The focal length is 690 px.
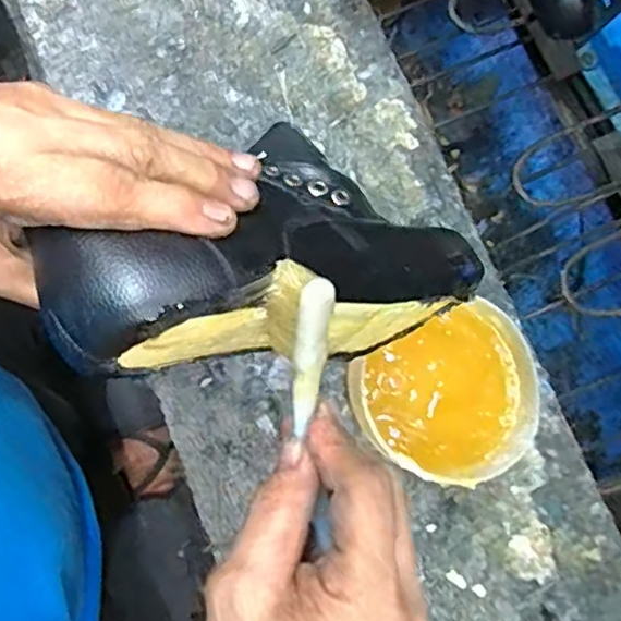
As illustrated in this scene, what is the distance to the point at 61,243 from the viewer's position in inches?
10.44

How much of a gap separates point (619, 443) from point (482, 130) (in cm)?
63.6

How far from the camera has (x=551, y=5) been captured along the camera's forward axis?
2.056ft

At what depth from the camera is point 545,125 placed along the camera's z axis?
1.395 metres

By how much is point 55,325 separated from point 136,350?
0.110 ft

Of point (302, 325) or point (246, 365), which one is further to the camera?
point (246, 365)

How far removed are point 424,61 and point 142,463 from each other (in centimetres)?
97.3

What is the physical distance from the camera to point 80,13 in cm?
63.2

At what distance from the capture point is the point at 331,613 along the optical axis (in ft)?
0.911

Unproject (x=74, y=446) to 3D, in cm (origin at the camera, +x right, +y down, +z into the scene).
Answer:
(-39.7, 22.3, 116.1)

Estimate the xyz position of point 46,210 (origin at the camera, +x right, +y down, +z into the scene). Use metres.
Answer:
(-0.100, -0.038, 0.249)

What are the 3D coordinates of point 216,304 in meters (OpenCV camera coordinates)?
(-0.038, -0.003, 0.271)

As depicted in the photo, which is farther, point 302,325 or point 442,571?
point 442,571

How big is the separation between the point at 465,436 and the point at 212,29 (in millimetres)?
448

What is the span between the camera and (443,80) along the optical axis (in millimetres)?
1437

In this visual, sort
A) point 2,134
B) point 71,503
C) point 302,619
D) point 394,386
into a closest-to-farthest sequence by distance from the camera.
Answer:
point 2,134 → point 302,619 → point 71,503 → point 394,386

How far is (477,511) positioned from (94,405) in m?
0.709

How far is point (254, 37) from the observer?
2.179 feet

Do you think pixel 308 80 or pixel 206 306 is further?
pixel 308 80

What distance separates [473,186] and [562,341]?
35.2 cm

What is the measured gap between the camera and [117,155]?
0.261 meters

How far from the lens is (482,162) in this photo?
142.1 centimetres

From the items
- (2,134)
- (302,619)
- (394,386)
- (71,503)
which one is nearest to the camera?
(2,134)
